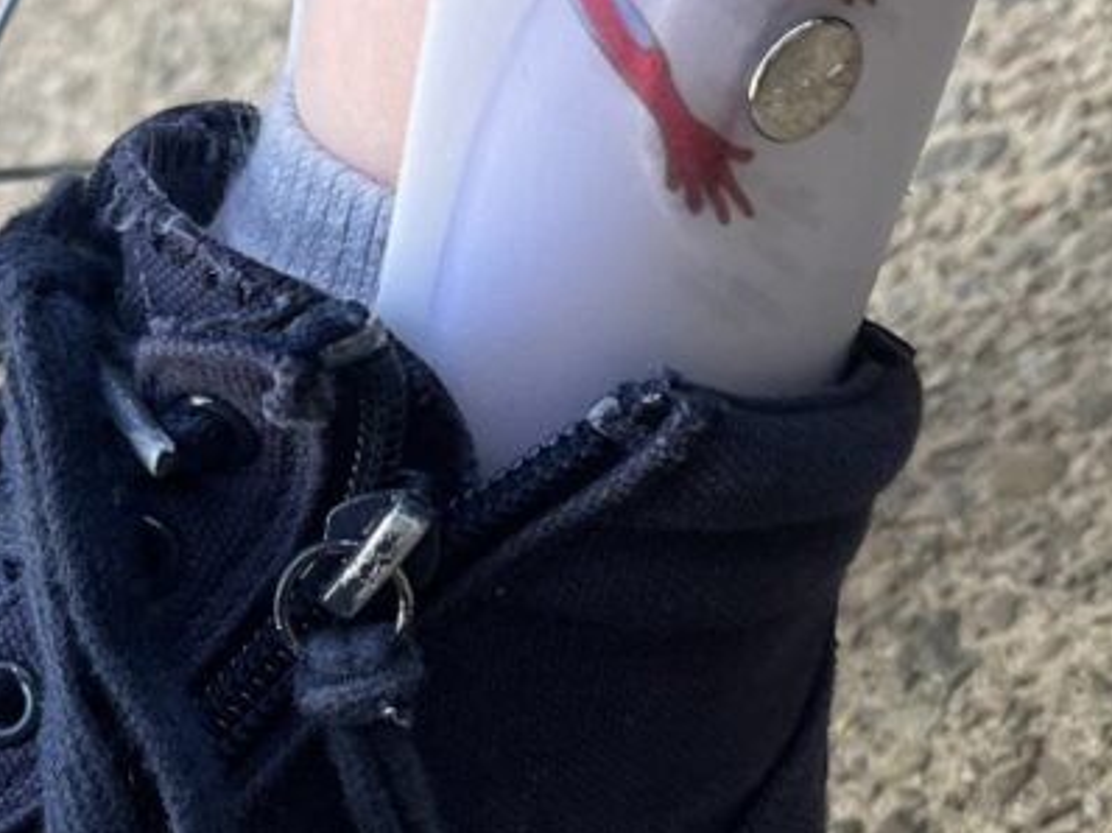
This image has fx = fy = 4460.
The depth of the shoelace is 44.5 cm.
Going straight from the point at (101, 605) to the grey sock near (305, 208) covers 5.3 cm.
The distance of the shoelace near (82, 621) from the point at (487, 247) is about 5.6 cm.
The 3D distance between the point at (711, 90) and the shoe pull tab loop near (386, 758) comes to 7.5 cm.
